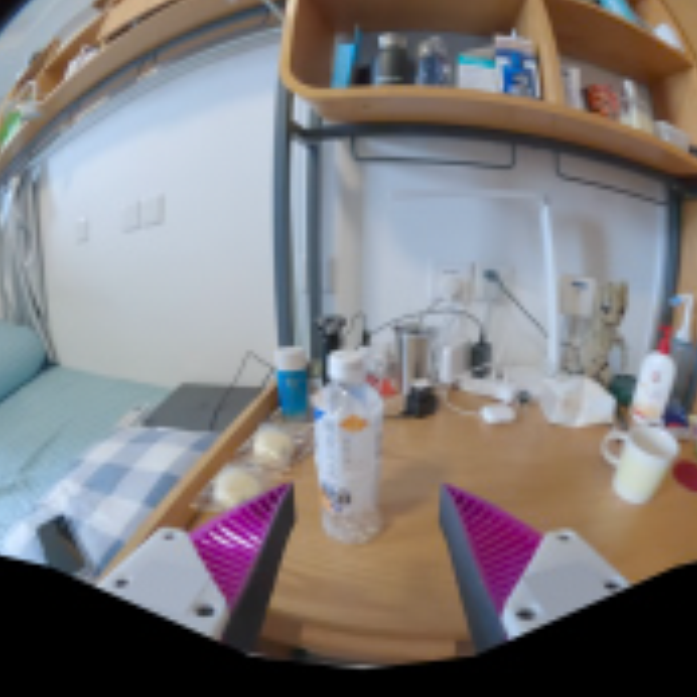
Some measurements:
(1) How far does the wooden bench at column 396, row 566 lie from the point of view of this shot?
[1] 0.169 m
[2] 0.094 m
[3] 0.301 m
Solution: [3]
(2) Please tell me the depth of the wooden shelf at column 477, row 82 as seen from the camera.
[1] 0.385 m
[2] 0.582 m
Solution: [1]
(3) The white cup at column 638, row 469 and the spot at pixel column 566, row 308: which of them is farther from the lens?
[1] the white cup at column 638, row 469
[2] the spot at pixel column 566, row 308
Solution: [2]
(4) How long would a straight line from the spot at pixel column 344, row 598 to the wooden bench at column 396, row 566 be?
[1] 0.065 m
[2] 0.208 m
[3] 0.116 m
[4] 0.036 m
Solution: [1]
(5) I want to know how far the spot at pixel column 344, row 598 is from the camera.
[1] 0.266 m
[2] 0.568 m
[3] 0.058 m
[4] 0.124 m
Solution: [1]
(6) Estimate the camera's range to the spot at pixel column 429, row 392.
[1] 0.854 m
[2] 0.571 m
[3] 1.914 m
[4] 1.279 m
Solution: [2]
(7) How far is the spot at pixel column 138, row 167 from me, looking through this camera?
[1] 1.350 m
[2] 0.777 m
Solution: [2]
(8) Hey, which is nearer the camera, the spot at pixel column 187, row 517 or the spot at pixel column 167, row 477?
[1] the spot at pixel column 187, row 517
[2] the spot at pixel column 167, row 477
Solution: [1]
